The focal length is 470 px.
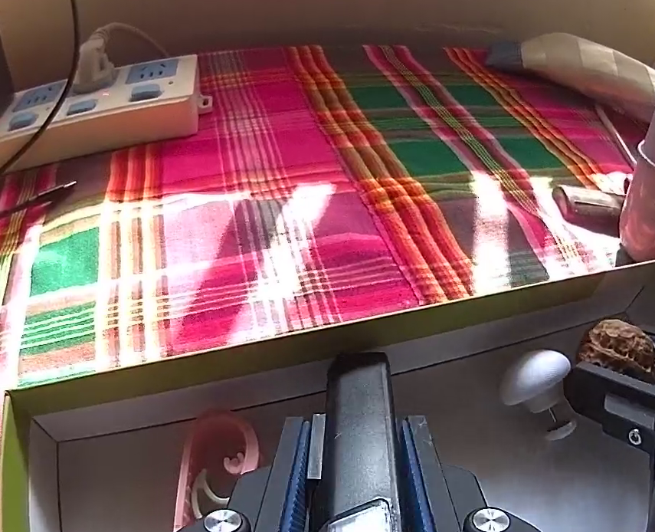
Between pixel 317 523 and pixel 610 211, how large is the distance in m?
0.232

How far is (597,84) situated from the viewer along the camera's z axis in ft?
1.093

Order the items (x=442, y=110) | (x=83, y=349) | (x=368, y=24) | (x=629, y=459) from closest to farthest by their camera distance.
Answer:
(x=629, y=459), (x=83, y=349), (x=442, y=110), (x=368, y=24)

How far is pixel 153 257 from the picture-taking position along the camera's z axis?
196mm

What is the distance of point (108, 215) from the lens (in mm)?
214

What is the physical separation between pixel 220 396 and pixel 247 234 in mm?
88

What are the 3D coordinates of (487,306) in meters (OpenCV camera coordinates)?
(0.051, 0.012, 0.145)

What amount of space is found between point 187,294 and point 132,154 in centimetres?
11.7

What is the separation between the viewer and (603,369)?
0.131 metres

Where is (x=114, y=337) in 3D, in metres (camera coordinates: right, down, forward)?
(-0.082, 0.026, 0.166)

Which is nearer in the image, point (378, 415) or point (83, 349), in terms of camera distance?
point (378, 415)

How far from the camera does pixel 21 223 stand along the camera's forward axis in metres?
0.214

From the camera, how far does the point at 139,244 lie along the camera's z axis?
201 millimetres

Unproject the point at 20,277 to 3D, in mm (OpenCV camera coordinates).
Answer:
(-144, 2, 187)

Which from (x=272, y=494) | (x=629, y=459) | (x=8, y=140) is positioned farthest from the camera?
(x=8, y=140)

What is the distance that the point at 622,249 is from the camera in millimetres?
217

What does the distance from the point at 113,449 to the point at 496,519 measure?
0.119 meters

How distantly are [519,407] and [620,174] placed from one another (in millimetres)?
215

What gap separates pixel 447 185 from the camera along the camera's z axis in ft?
0.802

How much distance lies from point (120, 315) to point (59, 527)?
8.5cm

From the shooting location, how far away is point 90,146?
25.2 centimetres

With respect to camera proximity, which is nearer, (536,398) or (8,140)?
(536,398)

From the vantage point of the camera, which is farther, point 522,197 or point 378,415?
point 522,197
